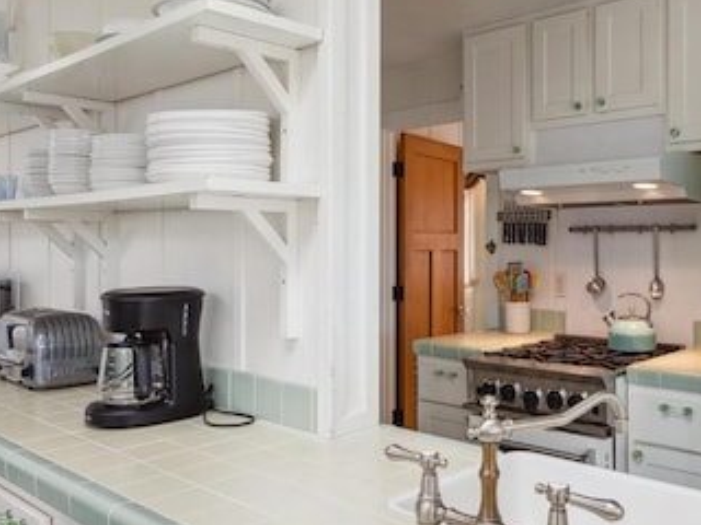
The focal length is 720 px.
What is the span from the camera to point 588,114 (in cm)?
290

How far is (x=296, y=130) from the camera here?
1.66 meters

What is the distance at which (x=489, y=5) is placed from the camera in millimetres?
3060

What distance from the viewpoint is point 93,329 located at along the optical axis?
233cm

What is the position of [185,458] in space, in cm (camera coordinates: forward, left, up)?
(152, 33, -40)

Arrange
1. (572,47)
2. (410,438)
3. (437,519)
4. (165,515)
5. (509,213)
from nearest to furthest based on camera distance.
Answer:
(437,519) → (165,515) → (410,438) → (572,47) → (509,213)

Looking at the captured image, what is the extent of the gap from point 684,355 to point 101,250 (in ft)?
7.03

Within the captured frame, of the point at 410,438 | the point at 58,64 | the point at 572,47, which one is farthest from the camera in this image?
the point at 572,47

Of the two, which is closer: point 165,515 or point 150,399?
point 165,515

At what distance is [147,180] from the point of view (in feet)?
5.72

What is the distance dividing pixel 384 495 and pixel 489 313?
8.22 feet

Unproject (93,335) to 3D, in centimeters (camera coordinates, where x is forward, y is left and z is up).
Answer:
(232, 77, -22)

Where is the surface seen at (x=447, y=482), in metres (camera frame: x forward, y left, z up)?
(1.27, -0.18, -0.39)

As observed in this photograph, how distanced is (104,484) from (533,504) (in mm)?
795

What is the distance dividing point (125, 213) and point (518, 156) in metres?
1.69

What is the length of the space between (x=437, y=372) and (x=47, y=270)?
1.61m

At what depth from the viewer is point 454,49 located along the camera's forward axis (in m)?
3.75

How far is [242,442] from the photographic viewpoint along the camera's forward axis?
5.31 ft

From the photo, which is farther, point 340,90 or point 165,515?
point 340,90

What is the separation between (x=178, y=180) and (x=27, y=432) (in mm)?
723

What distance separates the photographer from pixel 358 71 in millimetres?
1673

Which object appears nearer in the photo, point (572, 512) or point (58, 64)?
point (572, 512)

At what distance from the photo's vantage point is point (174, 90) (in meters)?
2.19
